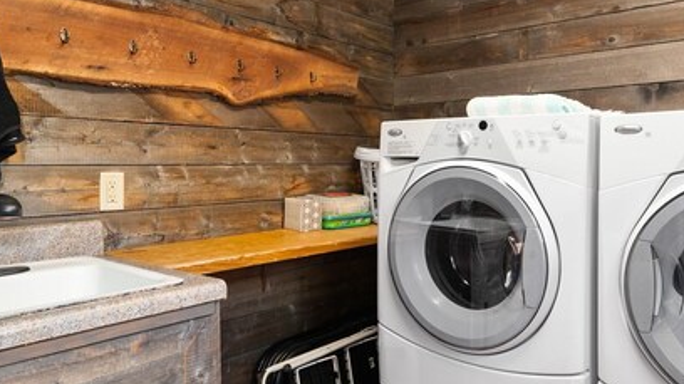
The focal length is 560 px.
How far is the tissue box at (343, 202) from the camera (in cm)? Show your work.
Edge pixels: (320, 204), (370, 203)
True size ≈ 19.6 cm
Size in the image = √((370 − 320)² + (204 − 203)²) = 50 px
Distance from the camera = focal length × true size / size in the image = 560 × 19.6 / 50 = 219.5 cm
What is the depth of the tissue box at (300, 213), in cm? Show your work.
Edge pixels: (283, 213), (322, 213)
True size ≈ 14.8 cm
Size in the image = 322 − 283 = 39 px
Distance from the camera = focal length × true size / size in the image = 560 × 14.8 / 39 = 212.5 cm
